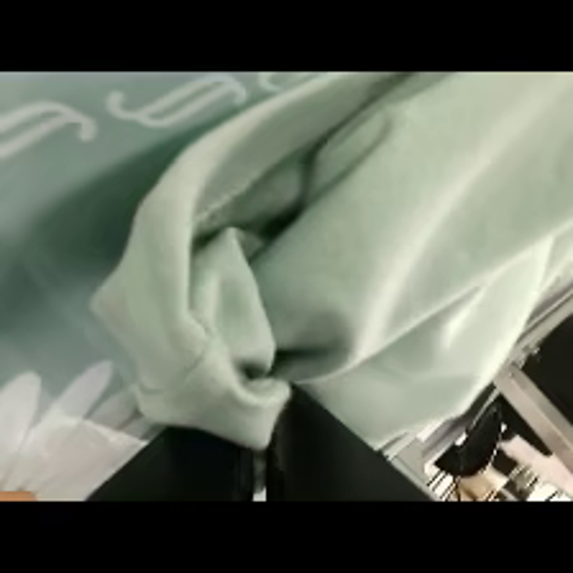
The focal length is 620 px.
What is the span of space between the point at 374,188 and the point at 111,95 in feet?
0.191

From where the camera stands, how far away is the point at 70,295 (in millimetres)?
131

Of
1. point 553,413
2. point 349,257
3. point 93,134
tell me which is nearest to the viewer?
point 93,134

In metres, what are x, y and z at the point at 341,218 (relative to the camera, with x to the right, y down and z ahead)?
(0.016, -0.017, 0.132)

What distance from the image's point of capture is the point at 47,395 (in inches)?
5.78

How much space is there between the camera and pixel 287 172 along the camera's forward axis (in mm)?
136

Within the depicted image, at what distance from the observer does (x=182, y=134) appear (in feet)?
0.408

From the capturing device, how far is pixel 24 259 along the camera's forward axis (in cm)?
11.6

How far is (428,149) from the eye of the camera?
0.137 metres

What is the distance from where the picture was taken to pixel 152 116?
11.6cm

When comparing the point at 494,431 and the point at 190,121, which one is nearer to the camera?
the point at 190,121

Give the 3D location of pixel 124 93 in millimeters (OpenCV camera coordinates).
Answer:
(-25, -36, 108)

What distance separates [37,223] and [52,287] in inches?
0.68

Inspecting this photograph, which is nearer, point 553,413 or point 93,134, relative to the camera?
point 93,134

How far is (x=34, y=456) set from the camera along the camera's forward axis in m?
0.159

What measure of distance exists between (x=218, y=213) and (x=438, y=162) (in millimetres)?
51

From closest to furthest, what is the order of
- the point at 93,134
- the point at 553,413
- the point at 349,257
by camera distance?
the point at 93,134 < the point at 349,257 < the point at 553,413

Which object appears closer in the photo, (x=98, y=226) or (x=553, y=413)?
(x=98, y=226)

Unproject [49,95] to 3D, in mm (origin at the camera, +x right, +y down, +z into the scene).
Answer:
(-35, -32, 99)

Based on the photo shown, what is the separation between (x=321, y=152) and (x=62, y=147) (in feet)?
0.187

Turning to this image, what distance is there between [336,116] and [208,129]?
29 millimetres

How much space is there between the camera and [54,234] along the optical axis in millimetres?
118
